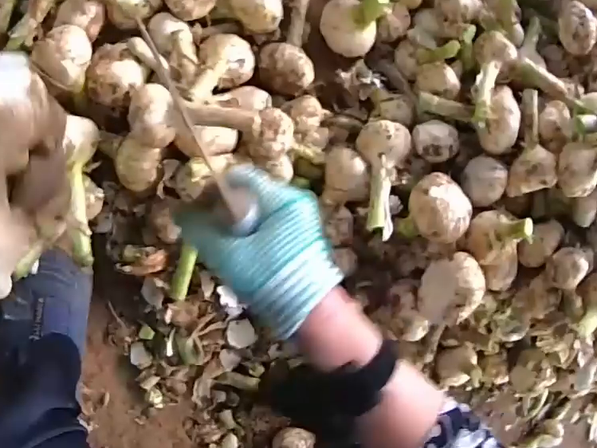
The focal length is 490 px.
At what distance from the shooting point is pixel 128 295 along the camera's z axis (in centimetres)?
48.7

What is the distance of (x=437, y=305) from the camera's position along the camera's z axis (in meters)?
0.472

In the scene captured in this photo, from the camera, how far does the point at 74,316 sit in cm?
44.6

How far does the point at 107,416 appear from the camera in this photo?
0.522 metres

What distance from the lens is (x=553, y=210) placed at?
535 mm

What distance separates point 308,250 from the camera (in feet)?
1.002

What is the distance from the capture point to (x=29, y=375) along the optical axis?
0.286 meters

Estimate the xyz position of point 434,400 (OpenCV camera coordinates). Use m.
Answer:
(0.098, 0.120, 0.313)

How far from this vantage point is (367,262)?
542 mm

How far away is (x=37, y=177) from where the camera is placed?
0.797 feet
